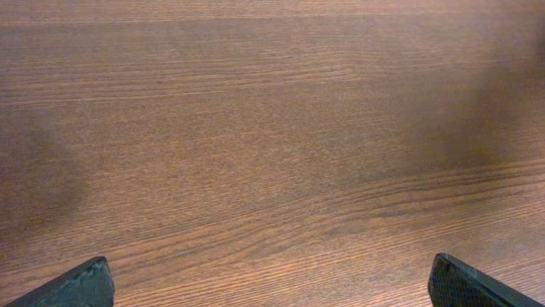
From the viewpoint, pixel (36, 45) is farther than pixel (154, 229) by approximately 0.062 meters.
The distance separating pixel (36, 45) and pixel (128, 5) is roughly 0.105 meters.
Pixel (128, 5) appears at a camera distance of 0.371 meters.
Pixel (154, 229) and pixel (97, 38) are 0.216 meters apart.
